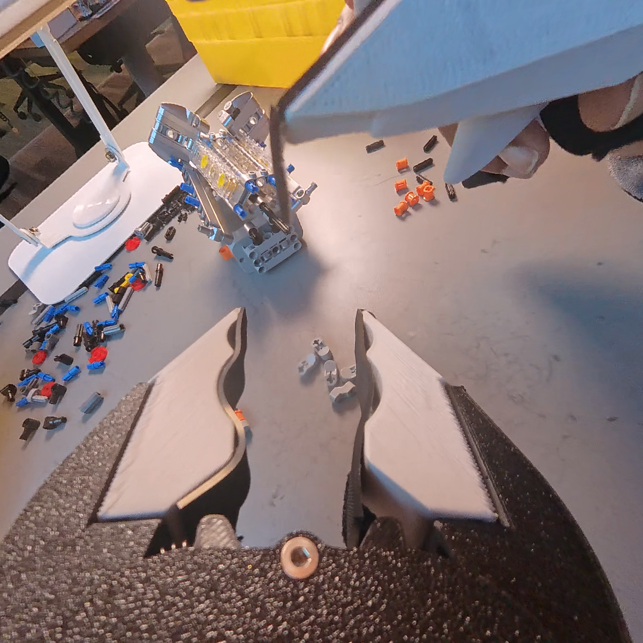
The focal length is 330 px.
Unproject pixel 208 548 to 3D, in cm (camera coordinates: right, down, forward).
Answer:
(-2.0, 3.9, 5.2)

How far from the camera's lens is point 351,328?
0.214 m

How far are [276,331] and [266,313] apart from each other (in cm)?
1.8

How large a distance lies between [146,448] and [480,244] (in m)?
0.222

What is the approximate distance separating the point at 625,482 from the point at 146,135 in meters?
0.583

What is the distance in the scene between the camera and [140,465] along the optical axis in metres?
0.066

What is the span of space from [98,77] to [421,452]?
381.0cm

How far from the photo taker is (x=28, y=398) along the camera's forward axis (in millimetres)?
246

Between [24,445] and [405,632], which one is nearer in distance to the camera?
[405,632]

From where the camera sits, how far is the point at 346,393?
18.3cm

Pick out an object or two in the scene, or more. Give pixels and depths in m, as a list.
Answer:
- grey table [507, 338]: 0.185 m

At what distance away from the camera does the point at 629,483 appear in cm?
13.8

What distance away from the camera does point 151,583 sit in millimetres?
44

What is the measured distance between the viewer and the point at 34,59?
4.960ft

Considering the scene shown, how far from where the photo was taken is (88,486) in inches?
2.40

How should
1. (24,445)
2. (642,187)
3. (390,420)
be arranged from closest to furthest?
(390,420) → (642,187) → (24,445)

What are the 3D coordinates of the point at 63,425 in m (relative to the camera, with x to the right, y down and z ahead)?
(-0.195, 0.080, 0.232)

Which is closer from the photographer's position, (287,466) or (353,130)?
(353,130)
